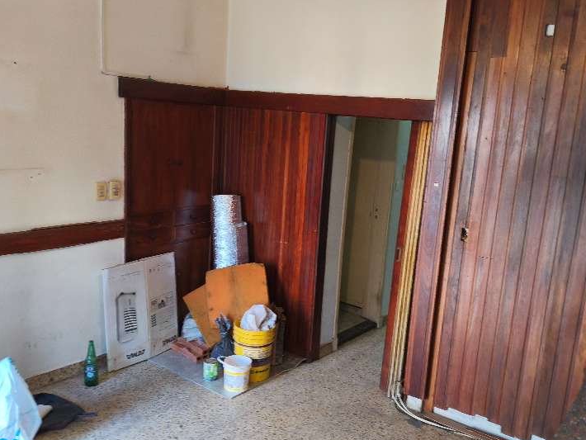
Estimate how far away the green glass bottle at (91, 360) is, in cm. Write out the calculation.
Edge pixels: (90, 340), (90, 387)
Real span ≈ 30.8 cm
Span in pixels = 387 - 340 = 47 px
Focal length ≈ 560 px
Depth = focal length · real span / span in pixels = 560 · 30.8 / 47 = 367.0 cm
